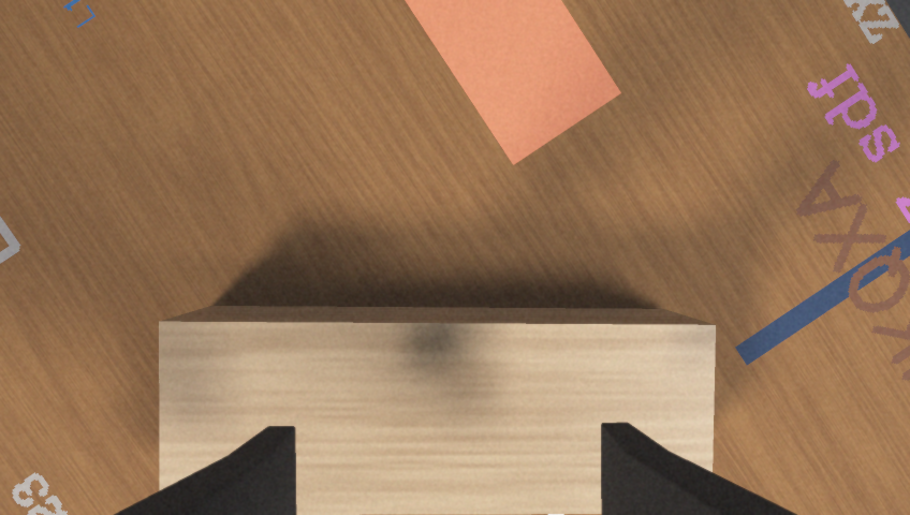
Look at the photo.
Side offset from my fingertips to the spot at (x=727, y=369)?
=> right by 9.2 cm
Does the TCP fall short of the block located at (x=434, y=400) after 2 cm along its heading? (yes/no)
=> yes
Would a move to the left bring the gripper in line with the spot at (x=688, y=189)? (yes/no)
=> no
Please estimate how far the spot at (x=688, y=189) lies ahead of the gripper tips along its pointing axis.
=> 7.8 cm
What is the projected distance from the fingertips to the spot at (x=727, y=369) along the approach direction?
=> 8.0 cm
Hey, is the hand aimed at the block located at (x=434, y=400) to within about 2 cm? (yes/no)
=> yes
